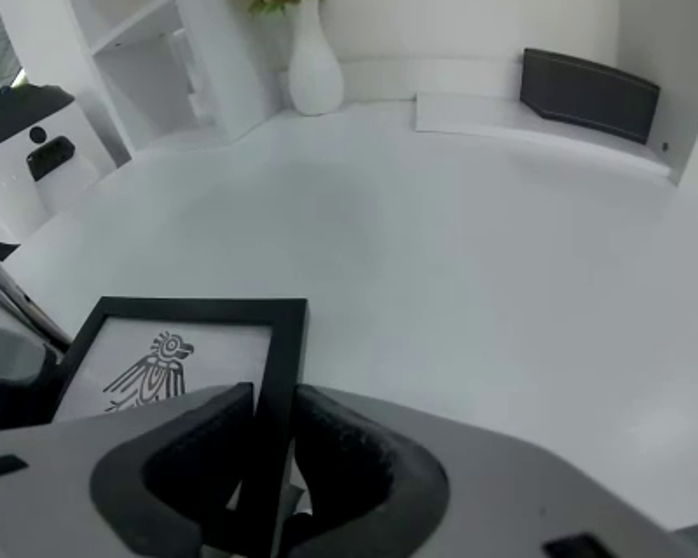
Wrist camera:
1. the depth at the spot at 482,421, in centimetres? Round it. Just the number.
12
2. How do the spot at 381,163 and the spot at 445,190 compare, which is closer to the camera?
spot at 445,190
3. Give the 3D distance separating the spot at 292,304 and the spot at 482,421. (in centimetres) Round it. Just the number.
11
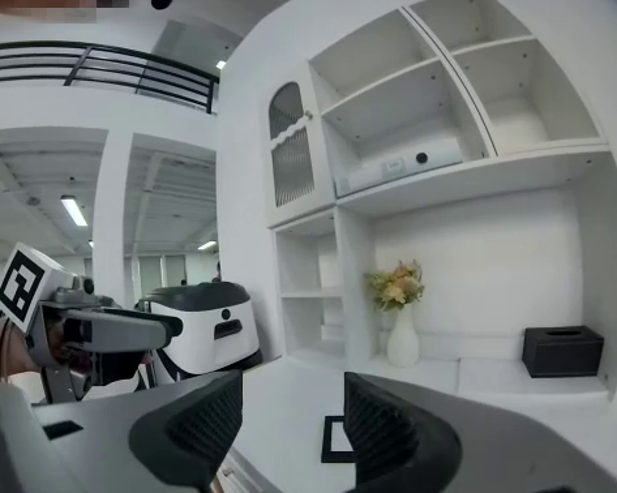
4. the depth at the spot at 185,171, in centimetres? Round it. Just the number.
222
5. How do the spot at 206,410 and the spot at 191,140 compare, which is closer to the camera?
spot at 206,410
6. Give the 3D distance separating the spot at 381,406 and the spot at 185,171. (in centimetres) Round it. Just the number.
287
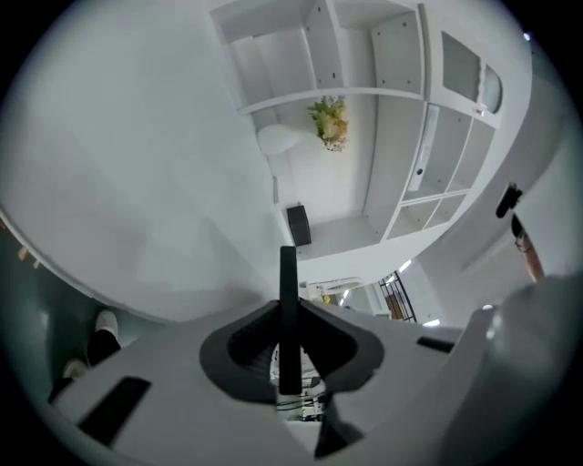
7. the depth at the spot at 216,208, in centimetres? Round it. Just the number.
14
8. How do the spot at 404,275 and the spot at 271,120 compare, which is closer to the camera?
spot at 271,120
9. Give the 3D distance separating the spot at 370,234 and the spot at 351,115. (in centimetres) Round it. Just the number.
64
